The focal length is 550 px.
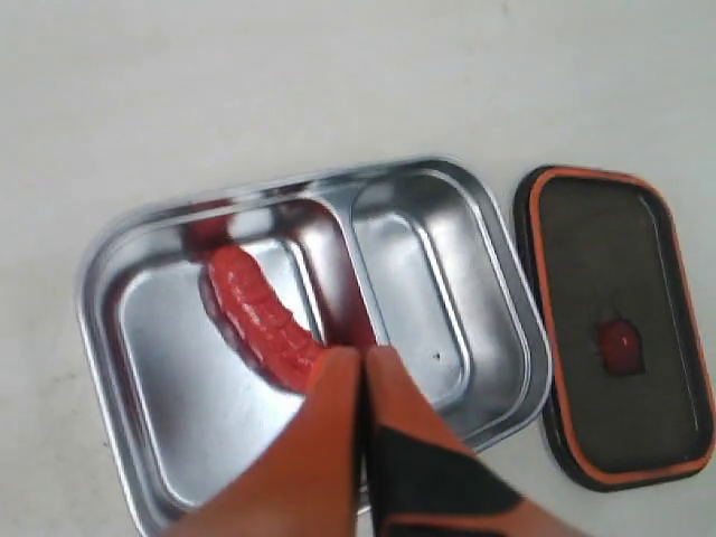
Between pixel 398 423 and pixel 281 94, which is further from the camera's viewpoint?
pixel 281 94

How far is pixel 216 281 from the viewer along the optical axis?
0.288 m

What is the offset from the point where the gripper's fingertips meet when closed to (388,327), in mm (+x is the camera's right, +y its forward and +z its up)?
(18, 217, -20)

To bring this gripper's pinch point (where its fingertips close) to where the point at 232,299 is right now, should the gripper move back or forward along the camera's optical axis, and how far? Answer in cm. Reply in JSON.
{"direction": "forward", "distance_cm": 16.4}

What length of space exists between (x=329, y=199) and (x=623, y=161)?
0.299m

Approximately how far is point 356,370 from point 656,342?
0.386 meters

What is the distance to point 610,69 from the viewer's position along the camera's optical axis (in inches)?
19.16

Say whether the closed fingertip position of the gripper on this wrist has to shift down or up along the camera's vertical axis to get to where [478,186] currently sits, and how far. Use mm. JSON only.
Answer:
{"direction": "up", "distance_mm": 65}

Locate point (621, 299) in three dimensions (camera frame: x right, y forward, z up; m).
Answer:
(0.197, 0.413, -0.042)

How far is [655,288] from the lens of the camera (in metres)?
0.429

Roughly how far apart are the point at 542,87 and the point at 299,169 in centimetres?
22.7

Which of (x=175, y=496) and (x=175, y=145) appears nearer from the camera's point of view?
(x=175, y=496)

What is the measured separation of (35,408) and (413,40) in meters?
0.327

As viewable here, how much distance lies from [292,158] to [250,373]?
130mm

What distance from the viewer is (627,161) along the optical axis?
46.5cm

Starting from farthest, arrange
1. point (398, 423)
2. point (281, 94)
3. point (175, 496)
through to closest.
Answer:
point (281, 94) → point (175, 496) → point (398, 423)

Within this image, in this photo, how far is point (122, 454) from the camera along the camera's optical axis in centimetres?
21.2

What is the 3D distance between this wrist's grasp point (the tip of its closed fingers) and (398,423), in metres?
0.036

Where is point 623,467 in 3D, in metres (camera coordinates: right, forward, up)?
(0.179, 0.372, -0.150)

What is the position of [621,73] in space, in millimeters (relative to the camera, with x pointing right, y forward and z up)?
(234, 492, 150)

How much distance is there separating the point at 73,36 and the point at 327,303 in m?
0.201

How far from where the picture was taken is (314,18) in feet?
1.215

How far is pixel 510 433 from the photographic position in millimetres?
285

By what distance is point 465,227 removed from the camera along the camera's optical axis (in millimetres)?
334

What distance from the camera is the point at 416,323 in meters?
0.346

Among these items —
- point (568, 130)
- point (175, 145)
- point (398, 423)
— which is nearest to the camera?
point (398, 423)

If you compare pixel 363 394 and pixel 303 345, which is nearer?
pixel 363 394
